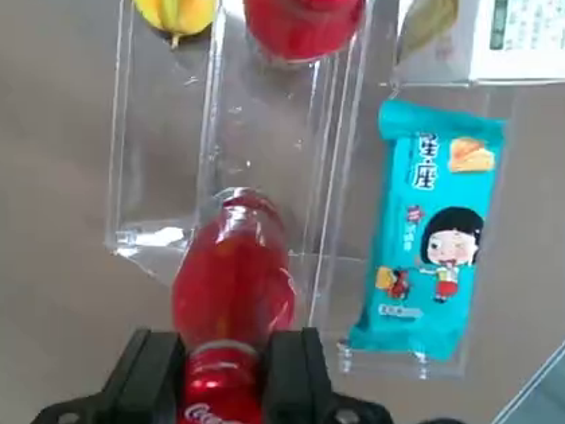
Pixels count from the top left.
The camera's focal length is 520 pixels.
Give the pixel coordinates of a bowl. I can't spot any bowl.
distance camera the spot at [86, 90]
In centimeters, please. Somewhere near 39.5 cm.
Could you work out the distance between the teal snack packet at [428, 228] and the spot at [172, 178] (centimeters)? About 23.6 cm.
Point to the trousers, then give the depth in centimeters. I don't see the trousers anywhere in the frame.
